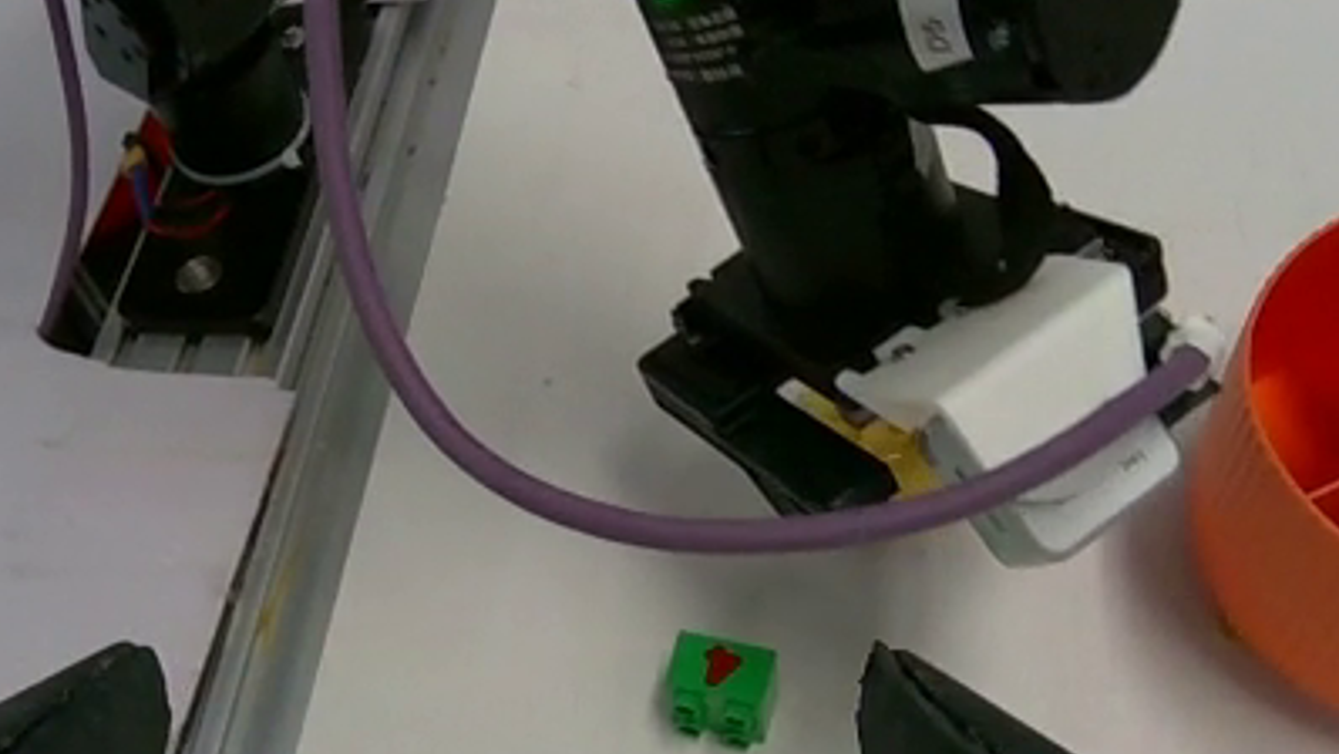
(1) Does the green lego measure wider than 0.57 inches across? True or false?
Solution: true
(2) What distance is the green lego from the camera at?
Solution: 16.1 inches
